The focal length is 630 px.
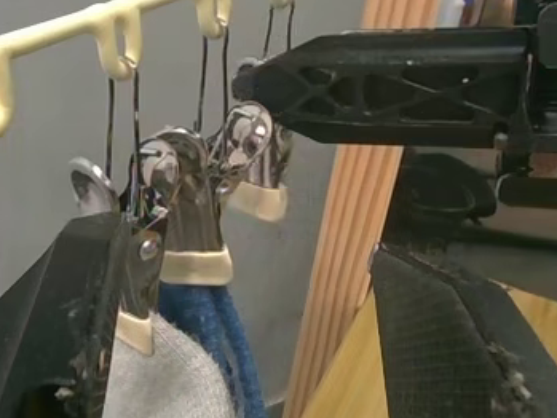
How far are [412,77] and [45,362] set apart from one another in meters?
0.110

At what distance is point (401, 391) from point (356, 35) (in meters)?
0.090

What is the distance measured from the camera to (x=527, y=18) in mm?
142

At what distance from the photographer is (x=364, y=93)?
15.1 centimetres

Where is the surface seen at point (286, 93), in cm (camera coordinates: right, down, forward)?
(0.2, -2.8, 15.5)

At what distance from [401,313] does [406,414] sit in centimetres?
1.4

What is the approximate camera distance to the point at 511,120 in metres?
0.143

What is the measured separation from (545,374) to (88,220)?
62mm

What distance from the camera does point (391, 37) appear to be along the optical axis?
15.1 cm

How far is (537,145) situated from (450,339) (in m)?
0.078

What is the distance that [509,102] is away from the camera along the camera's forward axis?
14.2cm

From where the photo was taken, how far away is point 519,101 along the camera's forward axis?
5.58 inches

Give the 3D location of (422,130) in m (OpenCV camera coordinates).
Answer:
(0.033, -0.018, 0.151)

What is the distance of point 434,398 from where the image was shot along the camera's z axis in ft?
0.265

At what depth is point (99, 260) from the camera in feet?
0.254

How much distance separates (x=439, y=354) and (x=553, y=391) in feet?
0.050

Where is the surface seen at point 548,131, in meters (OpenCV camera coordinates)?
(0.057, -0.017, 0.142)

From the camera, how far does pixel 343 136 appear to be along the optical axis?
0.157m
